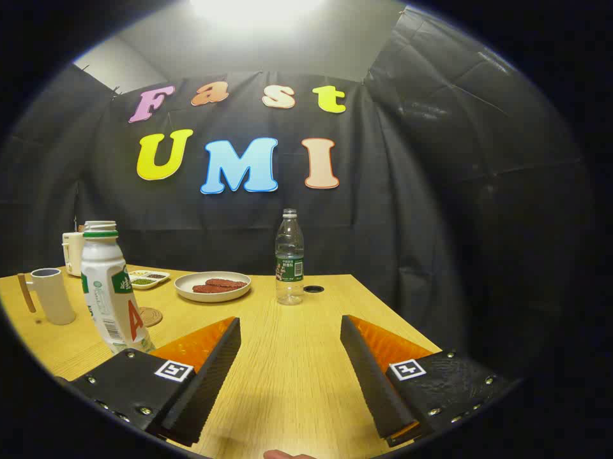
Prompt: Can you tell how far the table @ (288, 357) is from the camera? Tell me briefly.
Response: I'd say 22.0 cm.

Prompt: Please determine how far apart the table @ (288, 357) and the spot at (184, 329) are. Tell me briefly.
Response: That's roughly 17.5 cm.

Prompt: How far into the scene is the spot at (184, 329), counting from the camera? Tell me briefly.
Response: The depth is 25.4 cm.

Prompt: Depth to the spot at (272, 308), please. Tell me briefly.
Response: About 39.3 cm from the camera.

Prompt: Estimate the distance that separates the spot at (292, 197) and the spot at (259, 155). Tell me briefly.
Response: Around 24.6 cm, point to point.

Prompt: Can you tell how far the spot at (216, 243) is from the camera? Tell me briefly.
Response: Estimated at 77.5 cm.

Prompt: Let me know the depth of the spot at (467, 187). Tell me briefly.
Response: 67.7 cm, roughly.

